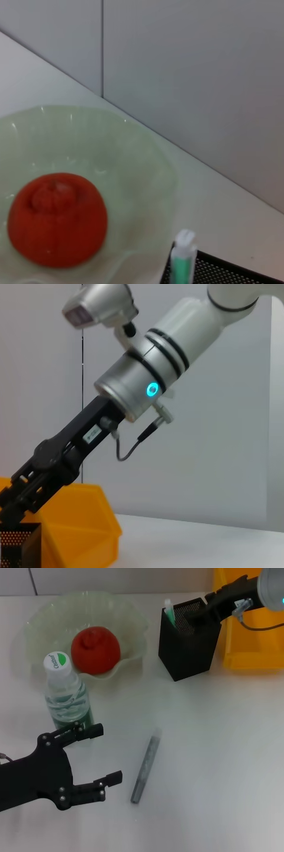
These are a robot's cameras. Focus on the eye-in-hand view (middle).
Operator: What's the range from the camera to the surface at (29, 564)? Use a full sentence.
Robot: The distance from the camera to the surface at (29, 564) comes out to 37.6 centimeters.
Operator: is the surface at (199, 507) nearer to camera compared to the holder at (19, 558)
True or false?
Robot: false
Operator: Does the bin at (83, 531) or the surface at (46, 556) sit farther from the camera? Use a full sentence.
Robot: Of the bin at (83, 531) and the surface at (46, 556), the more distant from the viewpoint is the bin at (83, 531).
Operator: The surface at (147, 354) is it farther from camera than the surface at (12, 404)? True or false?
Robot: false
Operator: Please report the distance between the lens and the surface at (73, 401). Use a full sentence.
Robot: In camera coordinates, the surface at (73, 401) has a depth of 88.6 centimeters.
